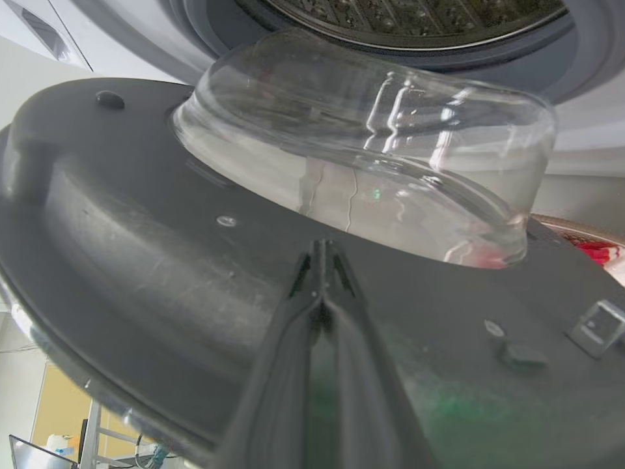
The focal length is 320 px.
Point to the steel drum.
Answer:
(424, 14)

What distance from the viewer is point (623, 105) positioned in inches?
9.70

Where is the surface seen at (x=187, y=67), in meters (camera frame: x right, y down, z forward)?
(-0.140, -0.188, 0.357)

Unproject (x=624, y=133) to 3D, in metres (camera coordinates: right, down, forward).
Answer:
(0.283, -0.092, 0.278)

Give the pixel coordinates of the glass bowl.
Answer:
[372,163]

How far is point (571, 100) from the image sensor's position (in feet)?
0.861

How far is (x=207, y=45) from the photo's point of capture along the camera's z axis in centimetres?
31.1

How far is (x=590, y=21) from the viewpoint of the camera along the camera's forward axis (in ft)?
0.560

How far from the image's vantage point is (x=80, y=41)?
0.321 meters

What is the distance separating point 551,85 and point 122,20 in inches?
15.04

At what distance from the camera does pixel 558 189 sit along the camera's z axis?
53.4cm

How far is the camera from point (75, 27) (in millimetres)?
287

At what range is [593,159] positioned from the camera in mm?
390
